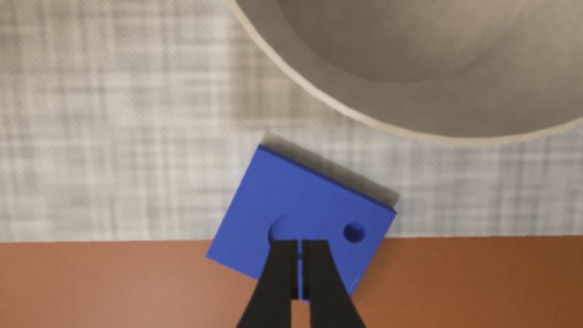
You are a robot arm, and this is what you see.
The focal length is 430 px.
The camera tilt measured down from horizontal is 80°.
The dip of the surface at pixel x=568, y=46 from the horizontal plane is 79°.
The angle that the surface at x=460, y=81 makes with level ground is 73°.
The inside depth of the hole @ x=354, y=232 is 0.6 centimeters.
